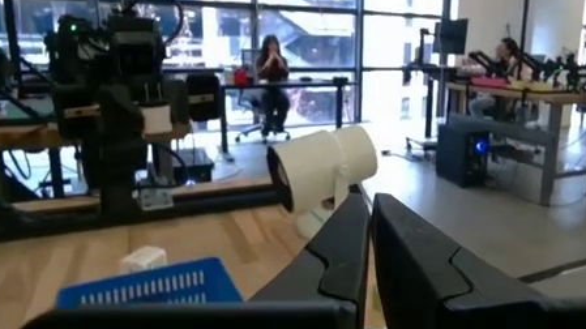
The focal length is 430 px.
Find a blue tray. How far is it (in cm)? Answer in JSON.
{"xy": [192, 282], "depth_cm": 46.0}
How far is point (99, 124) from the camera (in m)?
0.49
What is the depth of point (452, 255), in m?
0.07
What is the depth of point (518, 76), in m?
3.57
